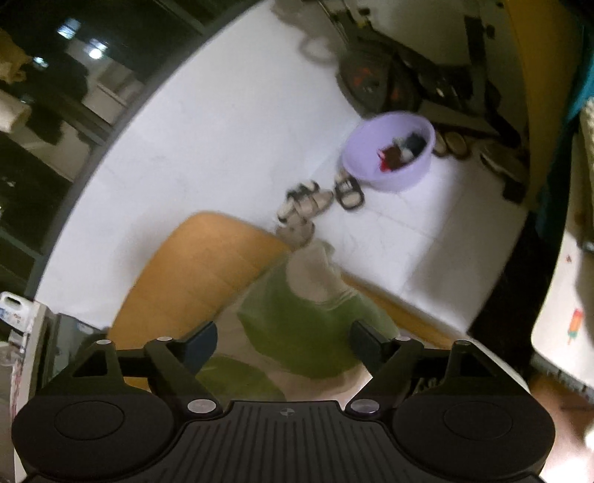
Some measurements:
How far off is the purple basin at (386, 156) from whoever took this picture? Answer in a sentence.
The estimated depth of the purple basin at (386, 156) from the camera is 118 centimetres.
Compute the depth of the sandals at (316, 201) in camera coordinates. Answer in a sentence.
In camera coordinates, the sandals at (316, 201) have a depth of 127 centimetres.
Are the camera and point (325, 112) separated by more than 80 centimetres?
Yes.
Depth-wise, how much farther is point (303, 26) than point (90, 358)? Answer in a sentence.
Along the viewing axis, point (303, 26) lies beyond point (90, 358) by 93 centimetres.
